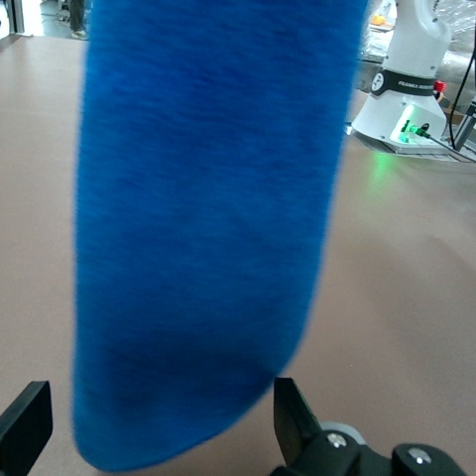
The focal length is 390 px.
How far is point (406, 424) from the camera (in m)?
0.29
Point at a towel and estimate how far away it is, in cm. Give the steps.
Position in the image: (205, 228)
Edge pixels: (75, 223), (323, 242)
Span in pixels = √((323 − 75)² + (242 − 223)²) = 249 px
Actual span ≈ 8.3 cm
Distance from the camera = focal length × actual span / span in pixels = 390 × 8.3 / 249 = 13.0 cm
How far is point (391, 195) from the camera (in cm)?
64.0
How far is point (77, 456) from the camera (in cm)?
24.4
